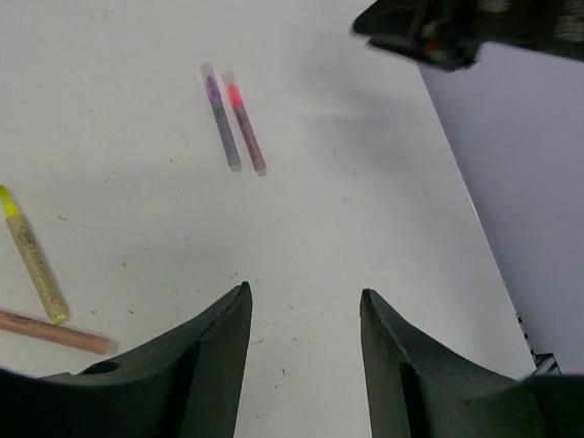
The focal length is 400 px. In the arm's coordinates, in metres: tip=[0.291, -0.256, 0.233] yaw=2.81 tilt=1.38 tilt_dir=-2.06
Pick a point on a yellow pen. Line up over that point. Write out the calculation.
Yellow pen: pixel (53, 303)
Going straight down, the gripper lands at: (140, 366)
Error right in the image ≈ -0.068 m
Error up in the image ≈ 0.035 m
Image right, in the arm's axes = (cos(yaw), sin(yaw)) = (cos(2.81), sin(2.81)) = (-0.946, 0.326)
Image up, in the arm's axes = (-sin(yaw), cos(yaw)) = (-0.326, -0.946)
Move = error right × image right + error up × image up = -0.068 × (-0.946, 0.326) + 0.035 × (-0.326, -0.946) = (0.053, -0.055) m
Target = tip + move = (0.291, -0.256) + (0.053, -0.055) = (0.344, -0.311) m
Length of the move = √(0.053² + (-0.055)²) = 0.076 m
Lined up before the move (within 0.02 m)? 0.076 ≥ 0.02, so no
